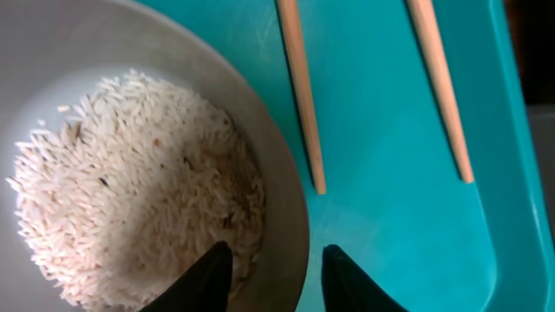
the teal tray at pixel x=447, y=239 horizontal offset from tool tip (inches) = right 3
